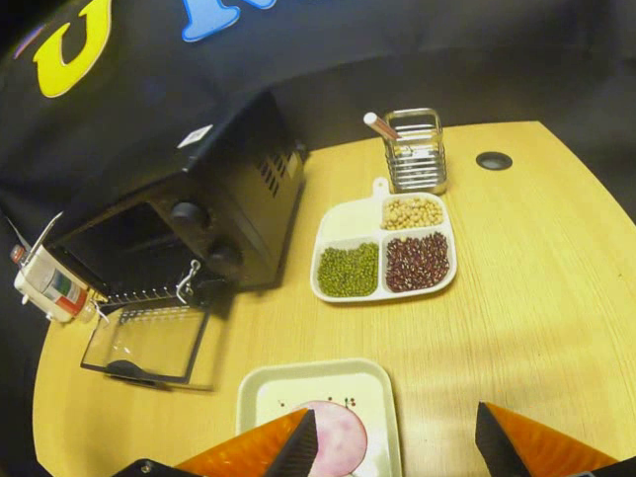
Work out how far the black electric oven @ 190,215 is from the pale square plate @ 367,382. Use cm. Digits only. 23.1
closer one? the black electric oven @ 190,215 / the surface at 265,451 surface at 265,451
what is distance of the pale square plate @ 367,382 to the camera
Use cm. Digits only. 24.8
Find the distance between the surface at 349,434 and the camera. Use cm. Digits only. 21.6
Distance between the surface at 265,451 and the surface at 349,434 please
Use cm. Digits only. 15.9
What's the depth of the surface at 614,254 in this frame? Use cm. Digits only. 23.4
